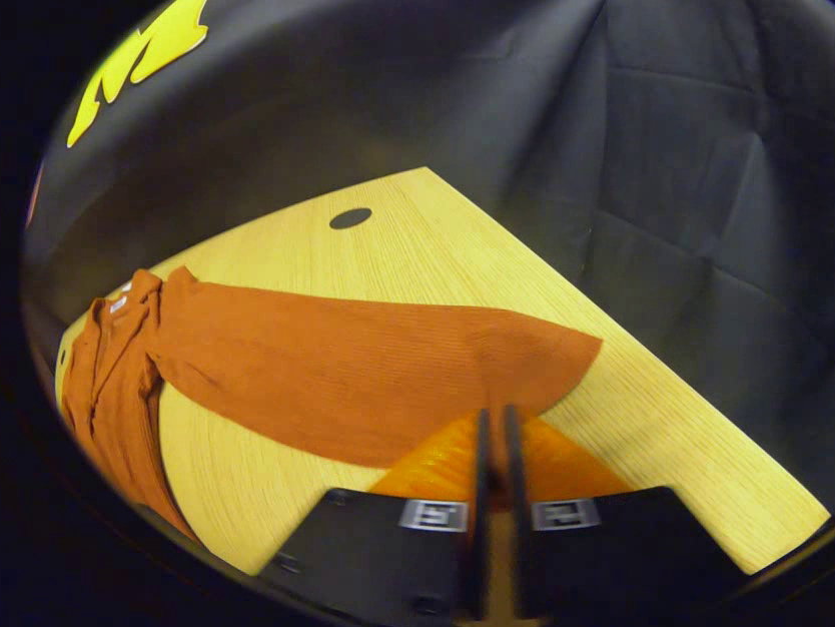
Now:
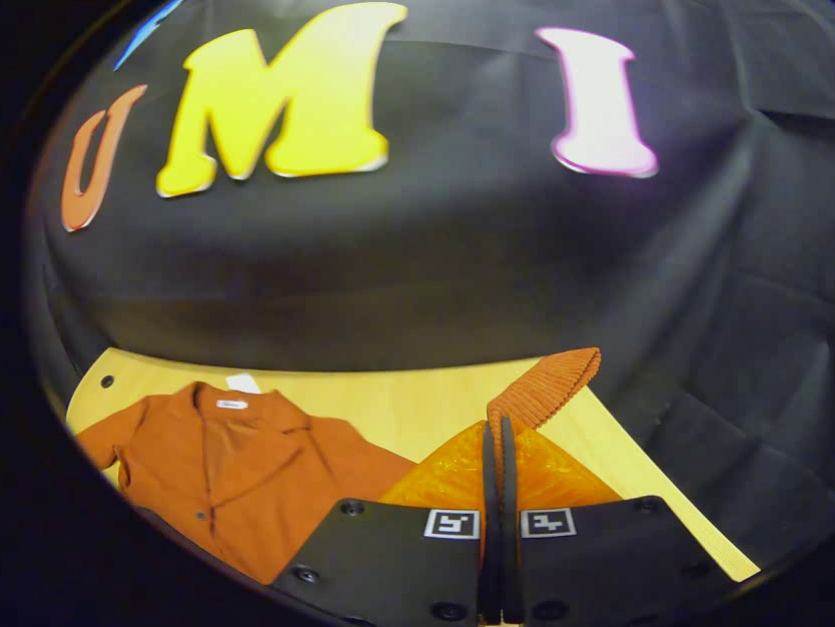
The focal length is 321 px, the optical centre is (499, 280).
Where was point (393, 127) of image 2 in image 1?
[215, 18]
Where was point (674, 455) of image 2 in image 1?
[613, 287]
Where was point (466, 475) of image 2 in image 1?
on the gripper
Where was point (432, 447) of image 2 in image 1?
[255, 263]
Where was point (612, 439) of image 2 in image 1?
[457, 214]
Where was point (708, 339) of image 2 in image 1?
[606, 142]
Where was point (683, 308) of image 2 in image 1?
[556, 103]
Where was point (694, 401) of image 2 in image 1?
[613, 218]
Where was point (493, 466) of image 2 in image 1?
on the gripper
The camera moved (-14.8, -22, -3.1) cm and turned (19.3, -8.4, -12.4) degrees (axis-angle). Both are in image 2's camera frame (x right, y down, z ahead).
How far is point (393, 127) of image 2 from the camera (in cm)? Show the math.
Match in image 1: (215, 18)
Lens distortion: too large to triangulate
Depth ≈ 32.9 cm
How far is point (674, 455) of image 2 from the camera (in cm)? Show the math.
Match in image 1: (613, 287)
Lens distortion: too large to triangulate
Depth ≈ 69.4 cm
